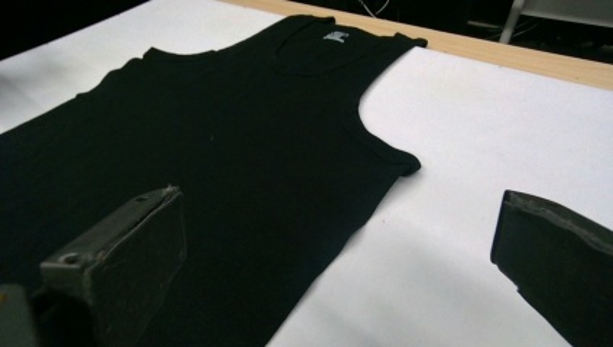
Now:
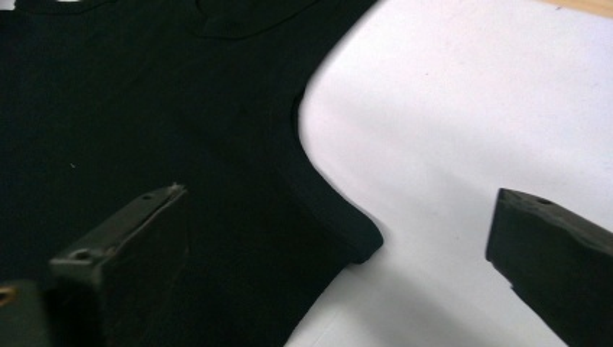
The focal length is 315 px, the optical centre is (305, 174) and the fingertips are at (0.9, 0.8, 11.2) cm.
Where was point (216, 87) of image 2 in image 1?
[301, 99]
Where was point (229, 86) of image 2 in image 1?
[310, 99]
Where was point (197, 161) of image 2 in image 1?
[296, 134]
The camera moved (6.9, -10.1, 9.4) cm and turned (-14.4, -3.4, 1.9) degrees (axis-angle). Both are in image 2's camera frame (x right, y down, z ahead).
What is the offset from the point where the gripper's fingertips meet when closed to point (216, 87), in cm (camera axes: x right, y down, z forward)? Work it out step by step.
Same point in image 1: (301, 99)
Lens distortion: small
Without the rotation = (301, 99) rotated by (14.4, 3.4, -1.9) degrees = (316, 8)
Parallax in x = 316 - 216 = 100 px
Pixels from centre = 316 - 305 = 11 px
Depth = (focal length · move right - pixels from centre · move ahead) / parallax = (315 · 6.9 - 11 · 9.4) / 100 = (2173.5 - 103.4) / 100 = 2070.1 / 100 = 20.7 cm
Right of the camera = (x - centre x) · depth / focal length = (216 - 305) · 20.7 / 315 = -5.8 cm
Down from the camera = (y - centre y) · depth / focal length = (87 - 174) · 20.7 / 315 = -5.7 cm
Offset = (right, down, depth) - fingertips = (-5.8, -5.7, 20.7) - (0.9, 0.8, 11.2) = (-6.7, -6.5, 9.5) cm
Between the fingers? no
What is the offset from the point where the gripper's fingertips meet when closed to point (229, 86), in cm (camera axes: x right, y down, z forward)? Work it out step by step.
Same point in image 1: (310, 99)
Lens distortion: small
Without the rotation = (310, 99) rotated by (14.4, 3.4, -1.9) degrees = (326, 7)
Parallax in x = 326 - 229 = 97 px
Pixels from centre = 326 - 305 = 21 px
Depth = (focal length · move right - pixels from centre · move ahead) / parallax = (315 · 6.9 - 21 · 9.4) / 97 = (2173.5 - 197.4) / 97 = 1976.1 / 97 = 20.4 cm
Right of the camera = (x - centre x) · depth / focal length = (229 - 305) · 20.4 / 315 = -4.9 cm
Down from the camera = (y - centre y) · depth / focal length = (86 - 174) · 20.4 / 315 = -5.7 cm
Offset = (right, down, depth) - fingertips = (-4.9, -5.7, 20.4) - (0.9, 0.8, 11.2) = (-5.8, -6.5, 9.2) cm
Between the fingers? no
